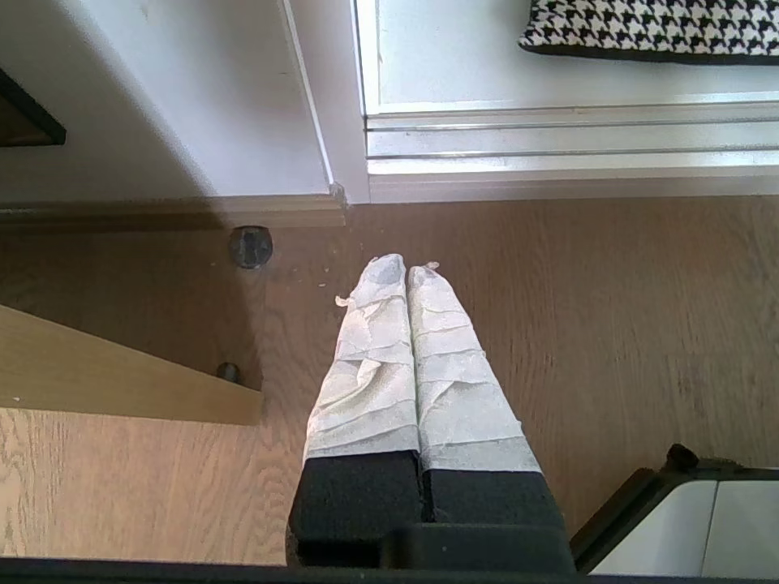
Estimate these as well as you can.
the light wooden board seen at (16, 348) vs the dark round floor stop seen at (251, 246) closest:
the light wooden board
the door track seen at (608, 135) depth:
68.5 centimeters
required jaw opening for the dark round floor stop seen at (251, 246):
6.3 centimeters
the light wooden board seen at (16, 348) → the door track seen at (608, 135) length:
70.3 centimeters
